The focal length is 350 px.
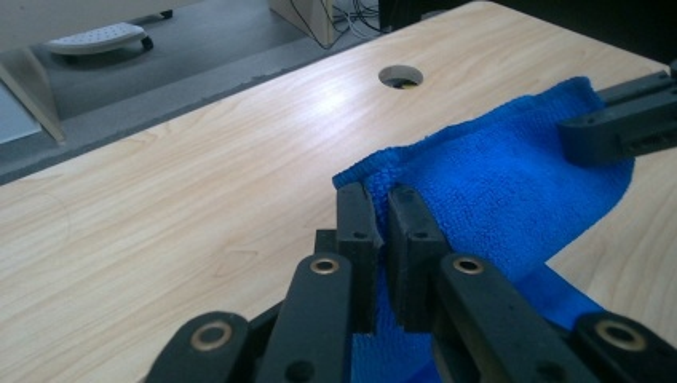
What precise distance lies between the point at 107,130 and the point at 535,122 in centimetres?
146.6

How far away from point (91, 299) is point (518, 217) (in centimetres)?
25.2

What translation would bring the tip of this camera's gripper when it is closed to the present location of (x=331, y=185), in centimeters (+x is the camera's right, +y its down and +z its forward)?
(-1.6, -1.2, 16.8)

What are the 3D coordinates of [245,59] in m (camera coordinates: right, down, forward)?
(-0.424, -0.595, 1.558)

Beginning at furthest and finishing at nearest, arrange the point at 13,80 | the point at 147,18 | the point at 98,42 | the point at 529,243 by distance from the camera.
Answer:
1. the point at 147,18
2. the point at 98,42
3. the point at 13,80
4. the point at 529,243

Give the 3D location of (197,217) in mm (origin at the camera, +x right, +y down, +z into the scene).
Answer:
(-108, 20, 264)

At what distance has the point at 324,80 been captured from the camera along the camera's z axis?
383 mm

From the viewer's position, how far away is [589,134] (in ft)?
0.409

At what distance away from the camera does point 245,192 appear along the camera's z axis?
27.9cm

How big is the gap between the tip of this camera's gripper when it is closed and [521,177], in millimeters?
64

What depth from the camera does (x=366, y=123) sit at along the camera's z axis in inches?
13.06

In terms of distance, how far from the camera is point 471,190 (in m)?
0.120

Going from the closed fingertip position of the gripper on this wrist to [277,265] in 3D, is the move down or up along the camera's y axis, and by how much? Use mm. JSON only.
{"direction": "down", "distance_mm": 43}

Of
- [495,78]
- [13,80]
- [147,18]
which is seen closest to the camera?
[495,78]

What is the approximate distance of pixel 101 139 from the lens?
48.26 inches

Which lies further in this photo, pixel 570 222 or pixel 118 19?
pixel 118 19

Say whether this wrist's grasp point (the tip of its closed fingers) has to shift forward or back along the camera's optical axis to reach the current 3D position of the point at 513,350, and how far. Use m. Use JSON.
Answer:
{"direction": "back", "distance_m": 0.065}

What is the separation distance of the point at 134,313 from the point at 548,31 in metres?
0.547

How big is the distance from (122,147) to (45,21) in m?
1.085

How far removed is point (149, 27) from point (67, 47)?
427mm

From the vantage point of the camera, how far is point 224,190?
0.281 meters

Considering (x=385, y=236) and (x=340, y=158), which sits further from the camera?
(x=340, y=158)

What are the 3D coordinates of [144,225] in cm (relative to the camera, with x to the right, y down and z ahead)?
(-14.6, 2.6, 25.9)

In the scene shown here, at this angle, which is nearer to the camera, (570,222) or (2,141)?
(570,222)

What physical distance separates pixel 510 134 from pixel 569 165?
29 millimetres

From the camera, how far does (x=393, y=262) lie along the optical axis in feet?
0.292

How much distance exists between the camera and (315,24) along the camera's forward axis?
1650mm
